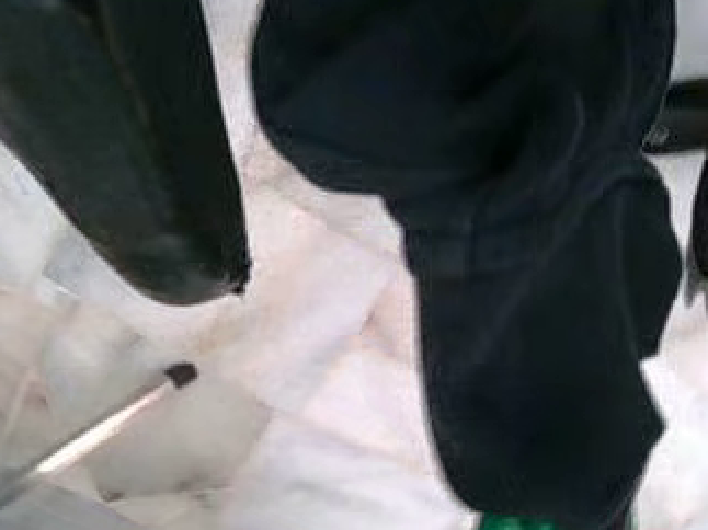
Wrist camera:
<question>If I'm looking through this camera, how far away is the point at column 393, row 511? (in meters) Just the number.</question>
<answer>1.133</answer>
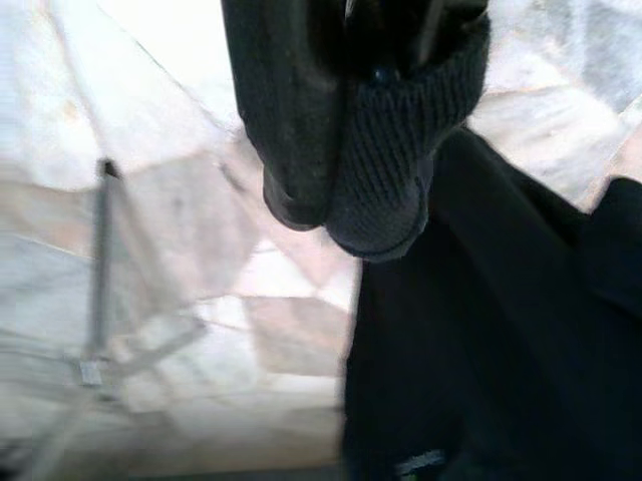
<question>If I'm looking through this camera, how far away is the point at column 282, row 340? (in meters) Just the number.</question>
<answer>0.949</answer>
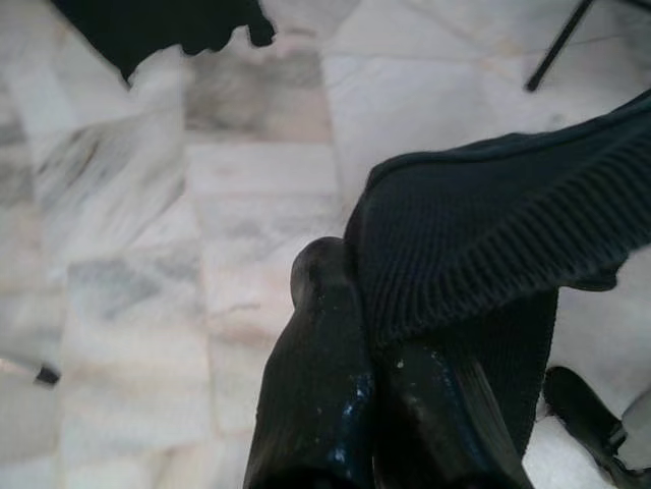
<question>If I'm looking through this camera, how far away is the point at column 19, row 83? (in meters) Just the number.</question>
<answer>0.883</answer>
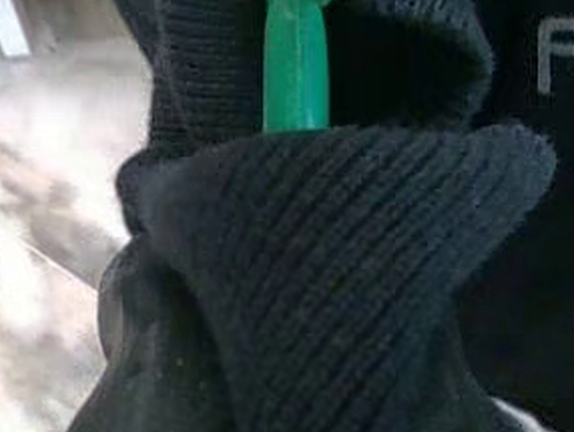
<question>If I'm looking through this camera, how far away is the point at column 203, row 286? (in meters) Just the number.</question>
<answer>0.064</answer>
